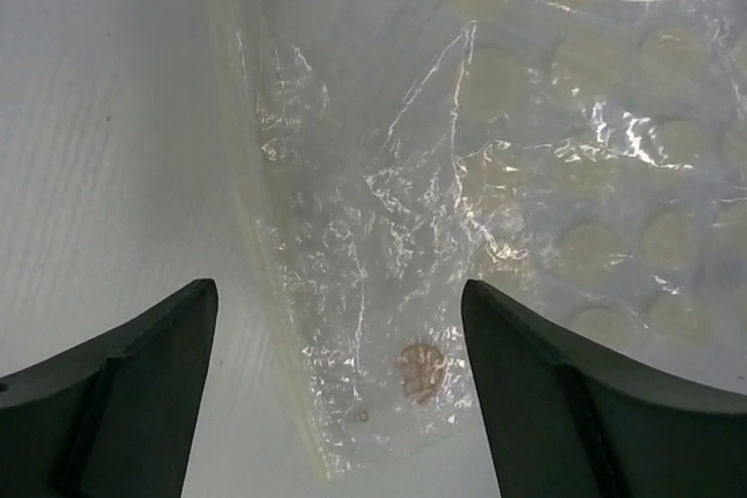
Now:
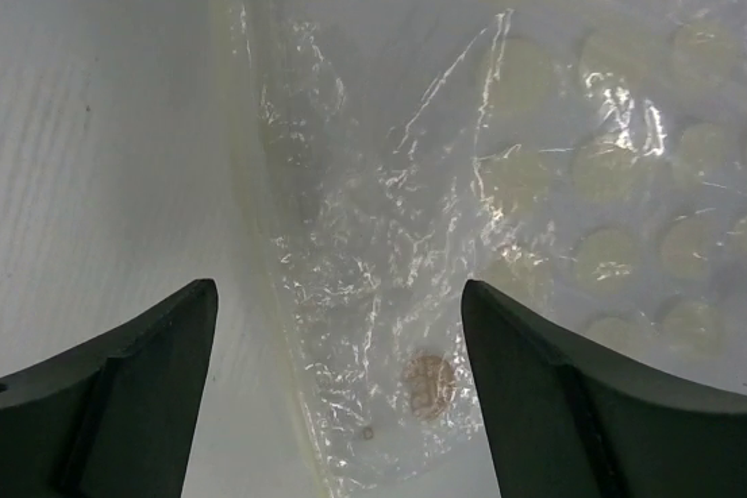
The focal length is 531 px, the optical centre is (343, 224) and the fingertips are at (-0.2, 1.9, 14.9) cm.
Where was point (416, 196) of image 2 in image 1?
[401, 192]
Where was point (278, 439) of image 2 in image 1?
[278, 419]
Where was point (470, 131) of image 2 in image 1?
[448, 132]
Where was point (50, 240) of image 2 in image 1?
[76, 234]
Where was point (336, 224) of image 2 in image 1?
[327, 220]
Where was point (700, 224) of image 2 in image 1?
[680, 218]
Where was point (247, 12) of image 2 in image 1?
[243, 31]
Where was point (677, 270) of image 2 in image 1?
[660, 263]
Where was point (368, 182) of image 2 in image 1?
[355, 180]
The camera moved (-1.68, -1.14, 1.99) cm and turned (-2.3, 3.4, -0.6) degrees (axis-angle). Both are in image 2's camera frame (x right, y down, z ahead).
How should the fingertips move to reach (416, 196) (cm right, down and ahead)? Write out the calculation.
In image 1: (401, 192)
Lens distortion: small
Corrected for the turn = (401, 192) rotated by (2.3, -3.4, 0.6) degrees = (370, 171)
Disparity in x = 370 − 416 = -46 px
Pixels from centre = 370 − 343 = 27 px
Depth = (focal length × move right − pixels from centre × move ahead) / disparity = (531 × (-1.68) − 27 × 1.99) / (-46) = (-892.08 − 53.73) / (-46) = -945.81 / (-46) = 20.6 cm
Right of the camera = (x − centre x) × depth / focal length = (416 − 343) × 20.6 / 531 = 2.8 cm
Down from the camera = (y − centre y) × depth / focal length = (196 − 224) × 20.6 / 531 = -1.1 cm
Offset = (right, down, depth) − fingertips = (2.8, -1.1, 20.6) − (-0.2, 1.9, 14.9) = (3.0, -3.0, 5.7) cm
Between the fingers? no
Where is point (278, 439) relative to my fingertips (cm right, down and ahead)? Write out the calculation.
In image 1: (278, 419)
Lens distortion: small
Corrected for the turn = (278, 419) rotated by (2.3, -3.4, 0.6) degrees = (245, 396)
Disparity in y = 396 − 439 = -43 px
Pixels from centre = 396 − 224 = 172 px
Depth = (focal length × move down − pixels from centre × move ahead) / disparity = (531 × (-1.14) − 172 × 1.99) / (-43) = (-605.34 − 342.28) / (-43) = -947.62 / (-43) = 22.0 cm
Right of the camera = (x − centre x) × depth / focal length = (278 − 343) × 22.0 / 531 = -2.7 cm
Down from the camera = (y − centre y) × depth / focal length = (439 − 224) × 22.0 / 531 = 8.9 cm
Offset = (right, down, depth) − fingertips = (-2.7, 8.9, 22.0) − (-0.2, 1.9, 14.9) = (-2.5, 7.0, 7.1) cm
Between the fingers? no
